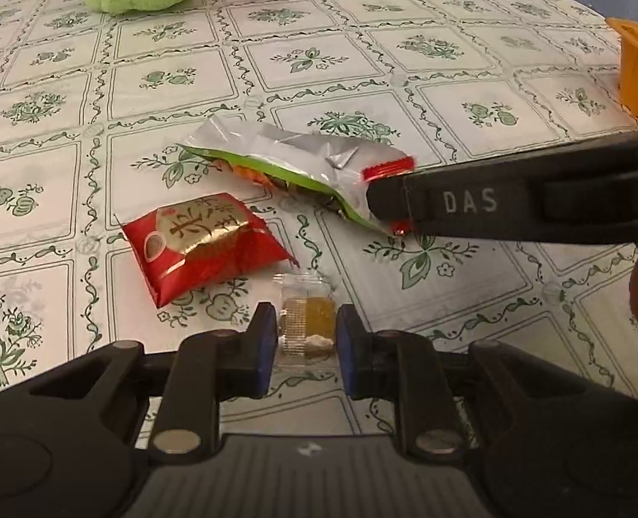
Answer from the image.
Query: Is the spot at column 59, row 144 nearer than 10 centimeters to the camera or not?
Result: nope
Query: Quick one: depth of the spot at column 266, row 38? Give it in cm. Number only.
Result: 31.5
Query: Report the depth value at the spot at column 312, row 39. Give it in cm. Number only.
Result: 31.6
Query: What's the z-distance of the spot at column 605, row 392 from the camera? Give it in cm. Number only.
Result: 6.9
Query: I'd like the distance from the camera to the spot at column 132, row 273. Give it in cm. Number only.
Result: 18.5
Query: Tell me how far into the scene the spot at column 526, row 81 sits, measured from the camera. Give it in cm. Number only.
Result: 30.3
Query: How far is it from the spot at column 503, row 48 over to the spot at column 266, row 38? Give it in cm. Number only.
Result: 20.4
